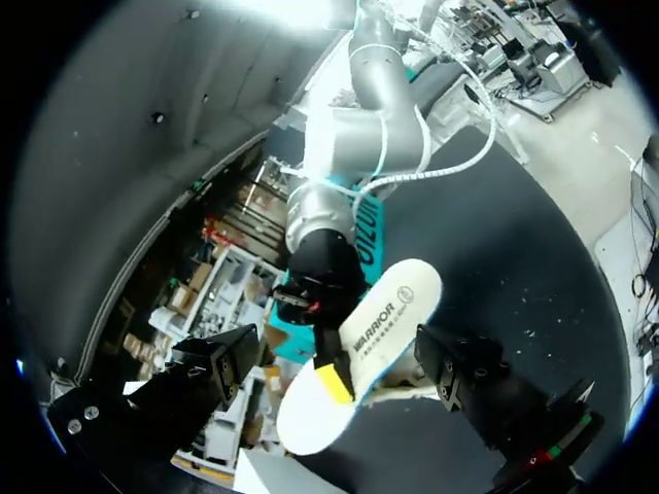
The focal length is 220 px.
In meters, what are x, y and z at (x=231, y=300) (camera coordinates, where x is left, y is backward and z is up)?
(1.122, -2.094, -0.491)

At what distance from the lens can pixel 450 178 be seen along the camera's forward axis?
1.411 feet

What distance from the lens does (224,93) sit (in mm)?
2537

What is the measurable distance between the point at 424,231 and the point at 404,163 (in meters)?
0.211

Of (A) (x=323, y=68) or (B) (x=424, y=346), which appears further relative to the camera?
(A) (x=323, y=68)

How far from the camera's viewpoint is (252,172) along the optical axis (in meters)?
4.126

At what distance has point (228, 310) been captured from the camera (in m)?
2.013

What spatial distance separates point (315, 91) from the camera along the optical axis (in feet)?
14.000

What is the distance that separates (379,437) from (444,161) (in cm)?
62.4

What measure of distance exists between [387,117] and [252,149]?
5.035m

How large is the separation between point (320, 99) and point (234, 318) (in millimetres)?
5205

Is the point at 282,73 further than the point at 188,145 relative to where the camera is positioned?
Yes

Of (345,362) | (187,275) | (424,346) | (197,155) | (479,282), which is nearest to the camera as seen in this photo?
(424,346)

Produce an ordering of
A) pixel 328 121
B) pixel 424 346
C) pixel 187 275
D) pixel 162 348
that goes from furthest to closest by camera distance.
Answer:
pixel 187 275
pixel 162 348
pixel 328 121
pixel 424 346

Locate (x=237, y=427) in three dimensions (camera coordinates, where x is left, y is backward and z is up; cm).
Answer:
(91.6, -137.1, -160.6)

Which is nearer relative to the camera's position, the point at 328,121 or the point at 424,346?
the point at 424,346

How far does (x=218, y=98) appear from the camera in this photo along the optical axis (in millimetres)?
2492

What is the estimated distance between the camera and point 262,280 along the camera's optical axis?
248.4cm

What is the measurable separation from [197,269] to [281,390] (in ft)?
4.919

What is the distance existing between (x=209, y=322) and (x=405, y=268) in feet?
7.333

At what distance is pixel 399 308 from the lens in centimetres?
16.5

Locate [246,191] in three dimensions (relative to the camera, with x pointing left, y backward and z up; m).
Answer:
(1.710, -3.779, 1.182)

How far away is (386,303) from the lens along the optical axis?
176mm
